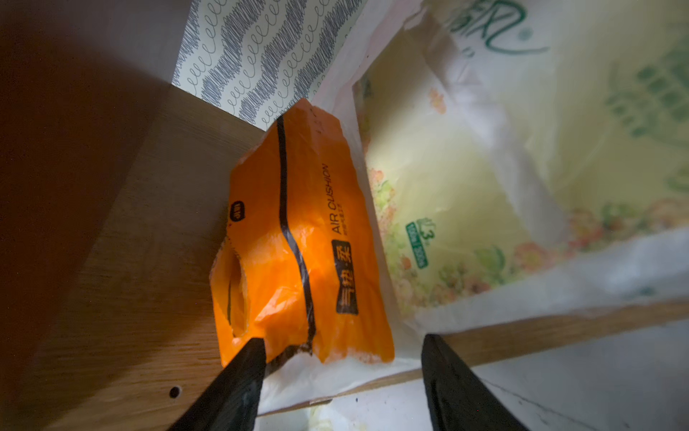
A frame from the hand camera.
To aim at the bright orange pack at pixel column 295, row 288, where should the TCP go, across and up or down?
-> left by 2.0 centimeters, then up by 1.7 centimeters
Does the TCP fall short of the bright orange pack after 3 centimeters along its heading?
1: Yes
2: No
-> 2
